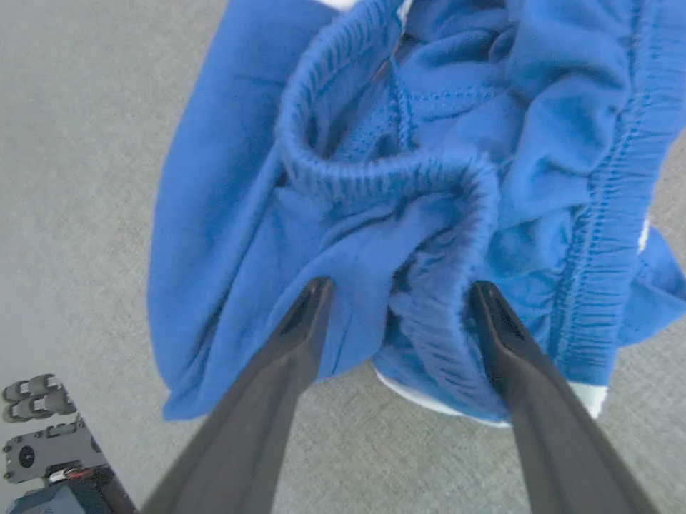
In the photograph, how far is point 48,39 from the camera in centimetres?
22.6

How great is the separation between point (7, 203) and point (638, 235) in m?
0.297

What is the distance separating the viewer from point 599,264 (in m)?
0.092

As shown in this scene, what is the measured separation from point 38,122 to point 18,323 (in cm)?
11.2

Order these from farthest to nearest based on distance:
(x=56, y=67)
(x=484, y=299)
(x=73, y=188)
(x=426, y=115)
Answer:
1. (x=56, y=67)
2. (x=73, y=188)
3. (x=426, y=115)
4. (x=484, y=299)

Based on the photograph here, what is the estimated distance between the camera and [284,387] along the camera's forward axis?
0.076 meters

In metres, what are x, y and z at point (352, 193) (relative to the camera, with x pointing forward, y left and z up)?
(0.108, -0.003, 0.019)

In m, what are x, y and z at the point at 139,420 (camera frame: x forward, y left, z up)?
(0.164, 0.088, -0.071)

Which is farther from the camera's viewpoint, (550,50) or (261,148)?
(261,148)

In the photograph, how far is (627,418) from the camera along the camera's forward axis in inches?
4.11

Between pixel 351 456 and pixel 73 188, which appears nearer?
pixel 351 456

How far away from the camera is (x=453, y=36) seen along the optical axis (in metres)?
0.120

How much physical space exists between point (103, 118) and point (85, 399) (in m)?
0.140

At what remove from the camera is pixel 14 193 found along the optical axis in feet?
0.697

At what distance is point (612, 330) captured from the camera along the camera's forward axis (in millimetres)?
92

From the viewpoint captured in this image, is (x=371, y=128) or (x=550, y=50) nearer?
(x=550, y=50)

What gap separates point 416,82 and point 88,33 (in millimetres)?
209

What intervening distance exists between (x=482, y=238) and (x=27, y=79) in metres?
0.280

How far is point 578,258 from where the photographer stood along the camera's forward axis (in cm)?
9.5

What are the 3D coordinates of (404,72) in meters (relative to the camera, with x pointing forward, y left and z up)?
(0.122, -0.022, 0.065)

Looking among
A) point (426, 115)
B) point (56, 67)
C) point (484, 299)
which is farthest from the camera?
point (56, 67)

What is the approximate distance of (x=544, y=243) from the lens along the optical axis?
0.310 feet
